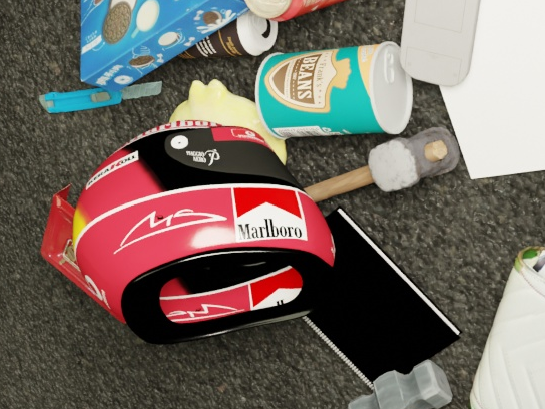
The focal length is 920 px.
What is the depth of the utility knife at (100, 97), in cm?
124.1
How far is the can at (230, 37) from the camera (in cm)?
108.9
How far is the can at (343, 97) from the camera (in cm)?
101.8
